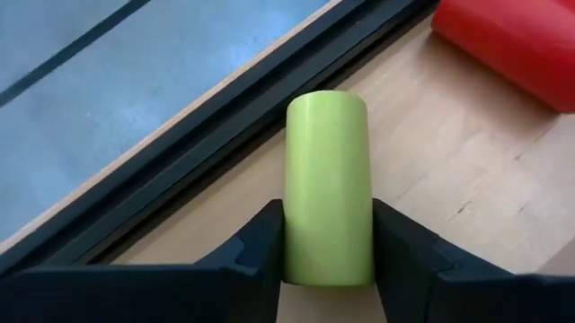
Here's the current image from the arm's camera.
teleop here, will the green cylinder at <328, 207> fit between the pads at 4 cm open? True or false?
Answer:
True.
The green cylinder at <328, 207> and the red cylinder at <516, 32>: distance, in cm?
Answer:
8.5
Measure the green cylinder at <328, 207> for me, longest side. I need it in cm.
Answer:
5.9
